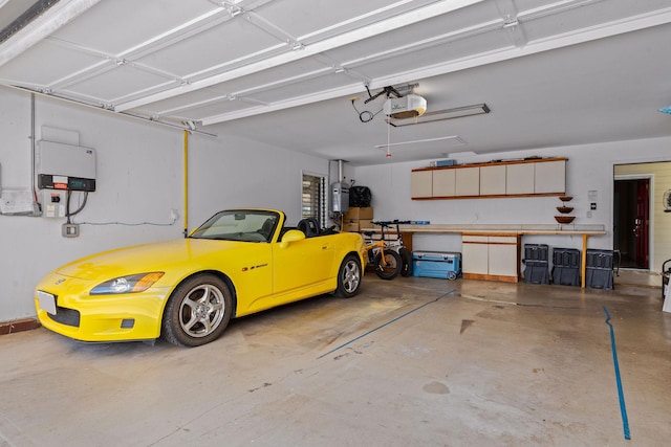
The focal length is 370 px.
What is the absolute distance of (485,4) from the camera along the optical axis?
7.25ft

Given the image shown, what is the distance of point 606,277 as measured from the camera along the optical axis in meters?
5.92

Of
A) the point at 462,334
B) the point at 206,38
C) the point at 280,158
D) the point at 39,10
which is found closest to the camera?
the point at 39,10

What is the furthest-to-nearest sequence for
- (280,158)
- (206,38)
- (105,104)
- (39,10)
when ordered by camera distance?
(280,158) → (105,104) → (206,38) → (39,10)

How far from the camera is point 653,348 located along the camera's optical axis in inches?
121

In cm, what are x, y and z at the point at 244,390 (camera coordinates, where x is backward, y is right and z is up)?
(-227, -55, -102)

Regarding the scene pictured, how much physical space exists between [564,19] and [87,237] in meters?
4.80

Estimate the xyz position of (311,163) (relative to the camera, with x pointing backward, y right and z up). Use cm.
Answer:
(-767, -49, 123)

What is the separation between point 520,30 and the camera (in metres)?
2.49

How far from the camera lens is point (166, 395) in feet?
7.29

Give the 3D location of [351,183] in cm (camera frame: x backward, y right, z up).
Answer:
(-895, 39, 96)

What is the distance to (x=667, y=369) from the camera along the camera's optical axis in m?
2.63

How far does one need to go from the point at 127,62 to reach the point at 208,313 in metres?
2.13

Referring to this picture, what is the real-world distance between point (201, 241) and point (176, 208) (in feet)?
4.91

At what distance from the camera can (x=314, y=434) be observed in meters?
1.81

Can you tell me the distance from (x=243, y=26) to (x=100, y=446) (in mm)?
2461

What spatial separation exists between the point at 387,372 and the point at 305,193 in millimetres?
5467

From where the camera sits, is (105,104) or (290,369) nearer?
(290,369)

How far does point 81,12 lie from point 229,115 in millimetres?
2558

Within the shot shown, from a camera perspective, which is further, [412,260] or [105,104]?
[412,260]

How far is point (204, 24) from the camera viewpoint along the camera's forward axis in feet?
7.86

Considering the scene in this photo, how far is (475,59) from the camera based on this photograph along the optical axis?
293 cm

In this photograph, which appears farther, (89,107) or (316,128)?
(316,128)
